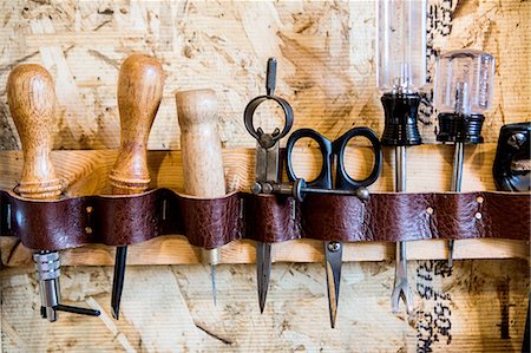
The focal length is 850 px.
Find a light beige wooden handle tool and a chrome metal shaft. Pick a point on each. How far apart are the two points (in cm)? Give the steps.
Light beige wooden handle tool: pixel (133, 142), depth ≈ 58.7 cm
Chrome metal shaft: pixel (456, 184), depth ≈ 61.3 cm
Offset in the image plane ≈ 23.0 cm
Depth offset = 61.3 - 58.7 = 2.6 cm
Distance = √(offset in the image plane² + depth offset²) = √(23.0² + 2.6²) = 23.1 cm
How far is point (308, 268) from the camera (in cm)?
66.3
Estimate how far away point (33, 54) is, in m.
0.65
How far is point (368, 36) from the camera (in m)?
0.65
